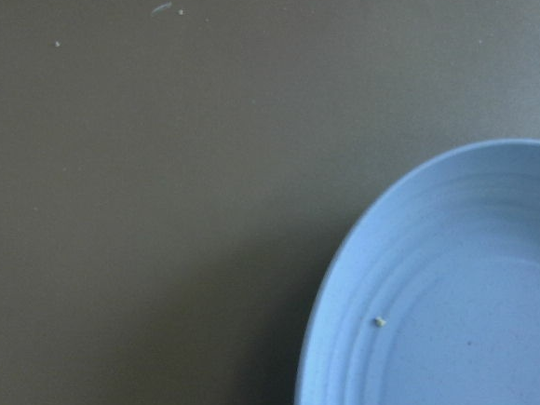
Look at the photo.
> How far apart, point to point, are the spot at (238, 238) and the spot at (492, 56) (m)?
0.180 meters
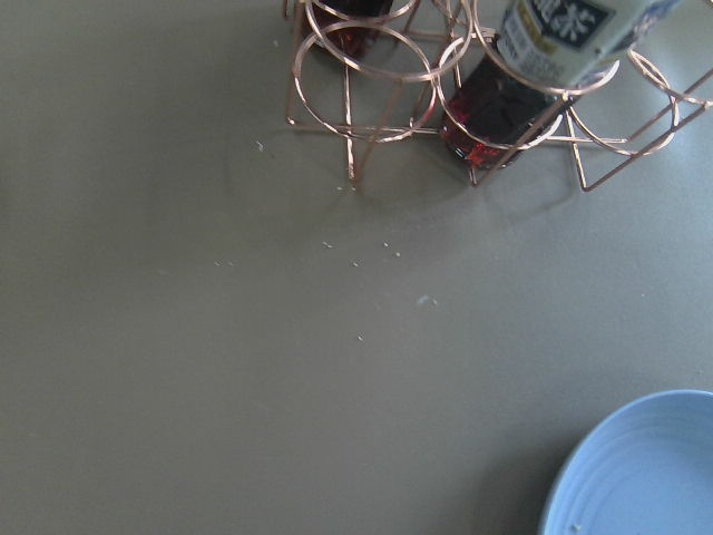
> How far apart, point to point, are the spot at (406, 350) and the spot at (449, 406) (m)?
0.043 meters
